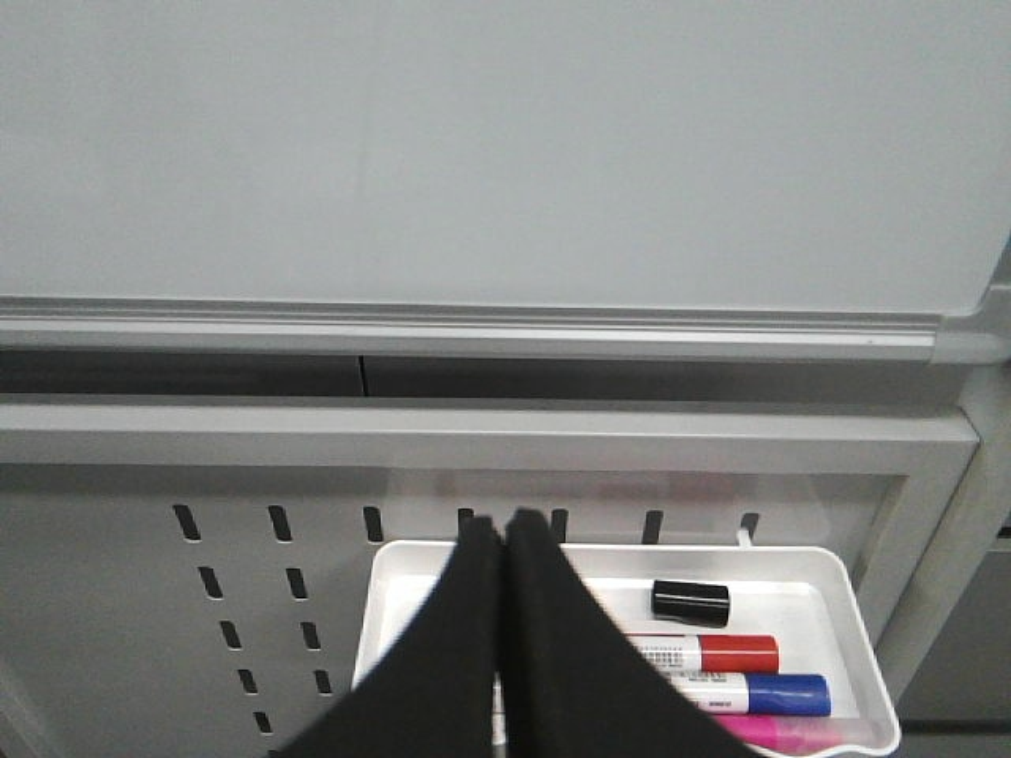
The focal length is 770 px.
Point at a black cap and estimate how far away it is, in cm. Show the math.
Position in the image: (680, 600)
Edges: (650, 600), (729, 607)
Size in pixels = √((729 − 650)² + (607 − 600)²) = 79 px
True size ≈ 3.3 cm
Depth = focal length × true size ÷ size in pixels = 770 × 3.3 ÷ 79 = 32.2 cm
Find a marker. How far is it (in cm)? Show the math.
Position in the image: (717, 694)
Edges: (749, 712), (750, 673)
Size in pixels = √((750 − 749)² + (712 − 673)²) = 39 px
True size ≈ 1.5 cm
Depth = focal length × true size ÷ size in pixels = 770 × 1.5 ÷ 39 = 29.6 cm
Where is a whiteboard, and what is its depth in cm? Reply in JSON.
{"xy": [724, 157], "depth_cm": 22.4}
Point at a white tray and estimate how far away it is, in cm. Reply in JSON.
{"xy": [792, 592], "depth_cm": 34.4}
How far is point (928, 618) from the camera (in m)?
0.349
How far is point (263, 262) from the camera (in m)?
0.246
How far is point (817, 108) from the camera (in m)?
0.215
